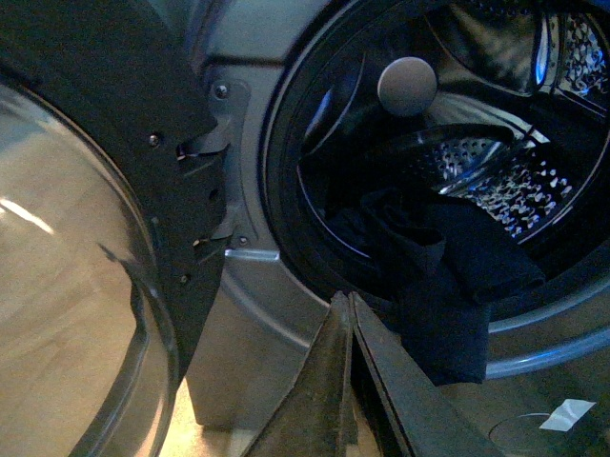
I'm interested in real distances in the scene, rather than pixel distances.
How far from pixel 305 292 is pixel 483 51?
0.558 meters

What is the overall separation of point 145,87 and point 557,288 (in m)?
0.440

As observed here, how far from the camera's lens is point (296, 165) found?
35.6 centimetres

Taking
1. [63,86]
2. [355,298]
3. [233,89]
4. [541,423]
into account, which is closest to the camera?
[355,298]

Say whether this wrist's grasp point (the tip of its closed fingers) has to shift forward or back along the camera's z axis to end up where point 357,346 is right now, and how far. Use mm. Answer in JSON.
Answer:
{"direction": "back", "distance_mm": 22}

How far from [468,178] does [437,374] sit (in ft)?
1.588

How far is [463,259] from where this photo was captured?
0.439 metres

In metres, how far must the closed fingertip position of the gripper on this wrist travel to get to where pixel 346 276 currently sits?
0.337

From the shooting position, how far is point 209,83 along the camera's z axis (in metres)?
0.298

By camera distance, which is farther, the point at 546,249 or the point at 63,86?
the point at 546,249

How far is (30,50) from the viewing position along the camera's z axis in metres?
0.166

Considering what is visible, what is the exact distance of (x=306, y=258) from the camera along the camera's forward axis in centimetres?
40.7

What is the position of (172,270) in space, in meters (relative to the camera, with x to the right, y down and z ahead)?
(-0.105, 0.029, 0.302)

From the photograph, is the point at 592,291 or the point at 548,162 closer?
the point at 592,291

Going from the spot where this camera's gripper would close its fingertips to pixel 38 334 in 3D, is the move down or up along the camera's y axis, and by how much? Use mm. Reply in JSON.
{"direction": "down", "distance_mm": 29}

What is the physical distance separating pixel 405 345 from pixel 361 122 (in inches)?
17.80

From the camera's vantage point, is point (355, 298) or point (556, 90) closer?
point (355, 298)

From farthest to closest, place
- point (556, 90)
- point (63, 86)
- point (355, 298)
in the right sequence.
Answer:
point (556, 90), point (63, 86), point (355, 298)

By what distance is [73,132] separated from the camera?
192mm

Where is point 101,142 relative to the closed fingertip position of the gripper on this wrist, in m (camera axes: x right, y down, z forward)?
(-0.123, -0.069, 0.107)

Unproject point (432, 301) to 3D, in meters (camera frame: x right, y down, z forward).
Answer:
(0.143, 0.075, 0.424)

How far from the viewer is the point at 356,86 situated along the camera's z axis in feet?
2.278

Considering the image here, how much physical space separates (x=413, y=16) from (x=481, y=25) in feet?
1.595

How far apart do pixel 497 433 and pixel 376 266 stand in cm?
32.5

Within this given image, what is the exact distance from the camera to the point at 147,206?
25.4 cm

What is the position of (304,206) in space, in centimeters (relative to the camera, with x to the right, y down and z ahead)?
(0.0, -3.0, 41.4)

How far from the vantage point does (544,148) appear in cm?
67.8
